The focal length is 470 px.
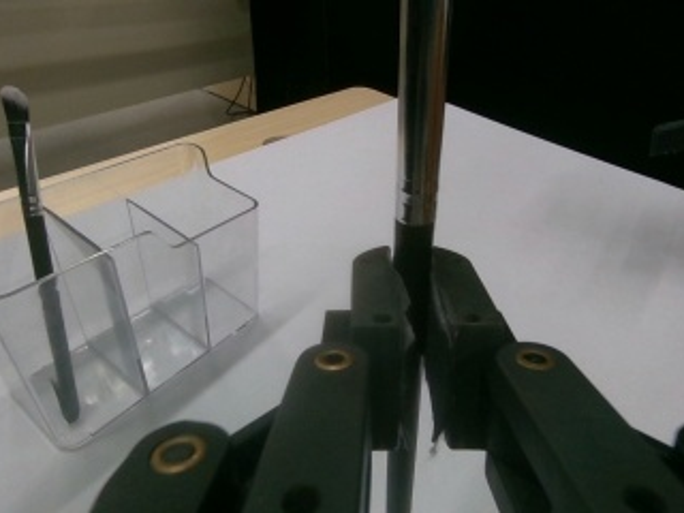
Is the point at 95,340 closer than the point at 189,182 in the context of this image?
Yes

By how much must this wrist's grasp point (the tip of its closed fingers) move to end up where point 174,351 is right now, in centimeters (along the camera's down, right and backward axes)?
(4.3, -10.3, -13.5)

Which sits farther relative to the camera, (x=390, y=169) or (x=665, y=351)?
(x=390, y=169)

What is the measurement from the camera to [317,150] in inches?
19.63

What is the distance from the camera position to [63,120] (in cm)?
139.0

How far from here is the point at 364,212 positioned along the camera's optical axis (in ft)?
1.351

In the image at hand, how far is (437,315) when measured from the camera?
0.085 meters

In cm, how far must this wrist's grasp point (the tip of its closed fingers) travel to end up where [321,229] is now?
27.6

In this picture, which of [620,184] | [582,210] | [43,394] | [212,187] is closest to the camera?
[43,394]

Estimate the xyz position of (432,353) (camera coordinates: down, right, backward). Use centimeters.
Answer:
(1.9, 1.7, -8.8)

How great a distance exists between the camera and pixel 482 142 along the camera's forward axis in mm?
559

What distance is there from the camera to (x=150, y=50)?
150.9 cm

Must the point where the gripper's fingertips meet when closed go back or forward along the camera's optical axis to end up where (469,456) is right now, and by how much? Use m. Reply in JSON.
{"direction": "forward", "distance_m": 0.128}

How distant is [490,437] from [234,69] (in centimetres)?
195.2

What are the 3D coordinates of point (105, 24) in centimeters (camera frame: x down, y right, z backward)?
(-67.0, -68.0, -136.1)

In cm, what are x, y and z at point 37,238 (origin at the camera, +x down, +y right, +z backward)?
(-0.8, -13.3, -20.7)

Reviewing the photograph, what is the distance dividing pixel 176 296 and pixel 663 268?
397 millimetres

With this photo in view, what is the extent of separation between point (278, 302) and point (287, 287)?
1.6 cm

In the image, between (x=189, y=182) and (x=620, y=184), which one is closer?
(x=189, y=182)

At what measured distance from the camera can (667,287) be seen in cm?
37.0

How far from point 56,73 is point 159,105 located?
26.89 inches

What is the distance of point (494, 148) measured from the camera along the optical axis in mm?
548

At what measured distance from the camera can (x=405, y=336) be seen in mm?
77

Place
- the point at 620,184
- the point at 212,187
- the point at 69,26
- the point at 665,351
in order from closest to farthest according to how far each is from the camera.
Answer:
the point at 212,187 → the point at 665,351 → the point at 620,184 → the point at 69,26

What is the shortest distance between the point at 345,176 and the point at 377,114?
173mm

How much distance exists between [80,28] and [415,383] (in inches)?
61.73

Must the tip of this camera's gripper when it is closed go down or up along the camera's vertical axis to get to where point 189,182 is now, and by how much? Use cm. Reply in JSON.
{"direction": "up", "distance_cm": 5.0}
